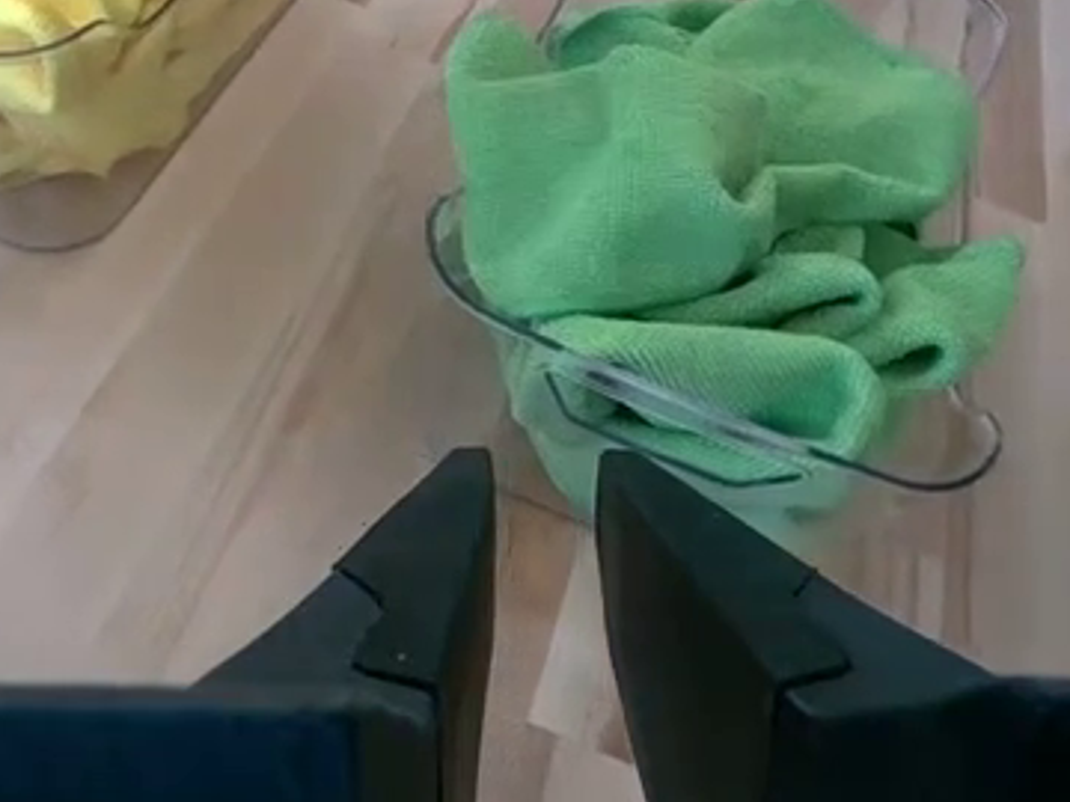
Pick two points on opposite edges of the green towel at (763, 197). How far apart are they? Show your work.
True span ≈ 18.8 cm
Edge pixels: (447, 74), (1012, 295)
Apparent span = √((1012 − 447)² + (295 − 74)²) = 607 px
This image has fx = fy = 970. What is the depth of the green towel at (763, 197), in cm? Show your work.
Depth = focal length × true span / apparent span = 970 × 18.8 / 607 = 30.0 cm
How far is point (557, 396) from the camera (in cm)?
28.6
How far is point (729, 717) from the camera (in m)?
0.066
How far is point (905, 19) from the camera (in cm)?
55.3
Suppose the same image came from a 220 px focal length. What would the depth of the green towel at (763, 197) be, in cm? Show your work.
Depth = focal length × true span / apparent span = 220 × 18.8 / 607 = 6.8 cm
